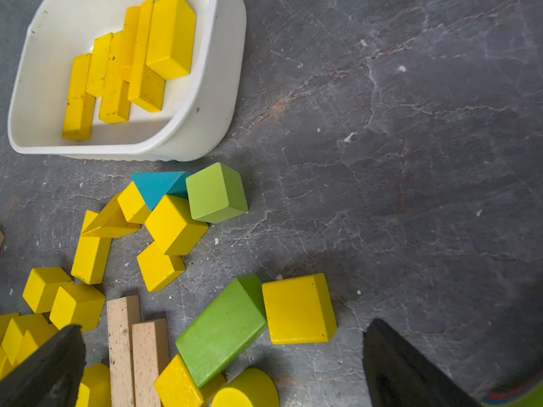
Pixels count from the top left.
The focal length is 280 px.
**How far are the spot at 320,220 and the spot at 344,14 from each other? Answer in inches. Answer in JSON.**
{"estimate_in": 5.2}

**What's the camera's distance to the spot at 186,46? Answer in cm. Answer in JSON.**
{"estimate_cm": 22.9}

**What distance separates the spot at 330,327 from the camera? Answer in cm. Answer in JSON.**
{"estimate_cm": 15.9}

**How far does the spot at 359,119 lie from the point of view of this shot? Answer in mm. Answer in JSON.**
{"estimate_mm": 188}

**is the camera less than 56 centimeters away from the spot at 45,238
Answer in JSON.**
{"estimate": true}

